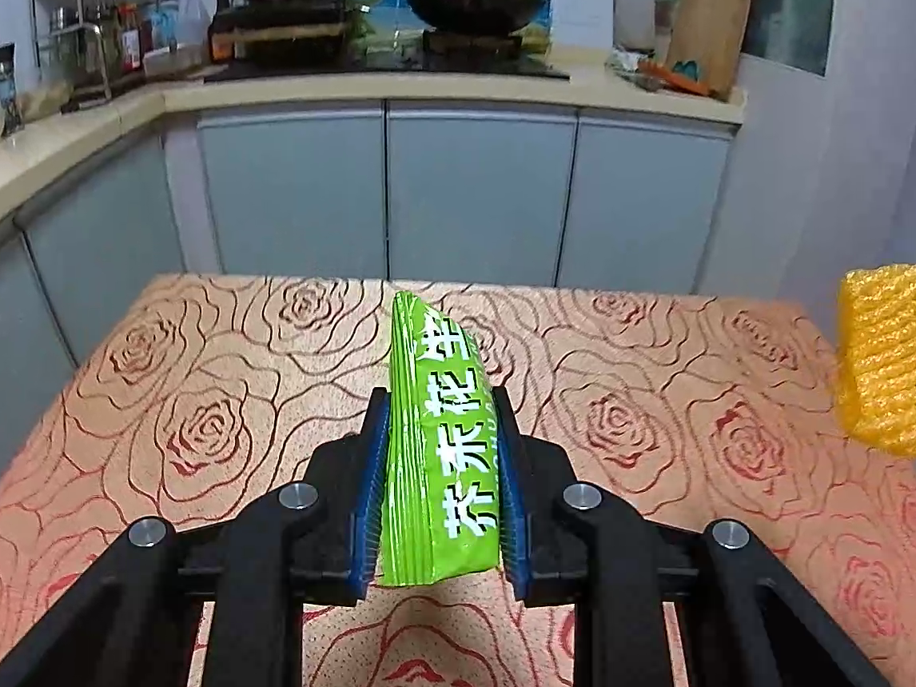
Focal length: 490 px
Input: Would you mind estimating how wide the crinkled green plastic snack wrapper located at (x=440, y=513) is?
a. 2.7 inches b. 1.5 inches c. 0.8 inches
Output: c
